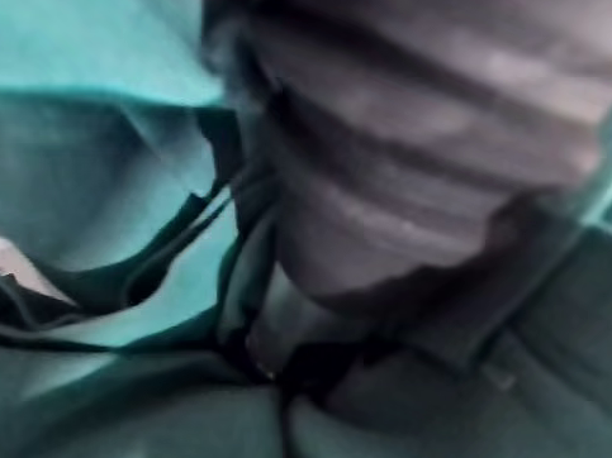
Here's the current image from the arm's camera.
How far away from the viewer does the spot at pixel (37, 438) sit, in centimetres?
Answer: I'd say 6.6 centimetres.
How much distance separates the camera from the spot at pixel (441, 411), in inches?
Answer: The camera is 2.5 inches from the spot at pixel (441, 411).
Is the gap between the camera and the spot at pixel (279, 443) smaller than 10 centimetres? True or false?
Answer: True.
